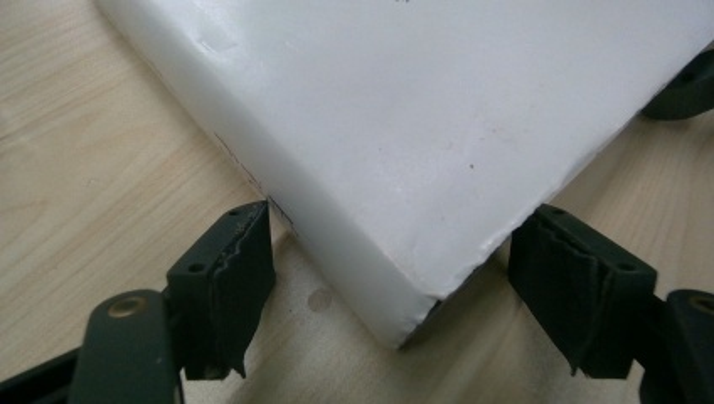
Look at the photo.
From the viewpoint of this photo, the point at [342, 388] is 0.092m away.
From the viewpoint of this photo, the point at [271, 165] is 0.086m away.
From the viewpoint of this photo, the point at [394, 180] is 0.078m away.
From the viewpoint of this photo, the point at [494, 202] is 0.074m away.
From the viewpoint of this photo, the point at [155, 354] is 0.053m away.
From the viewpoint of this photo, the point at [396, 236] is 0.073m away.
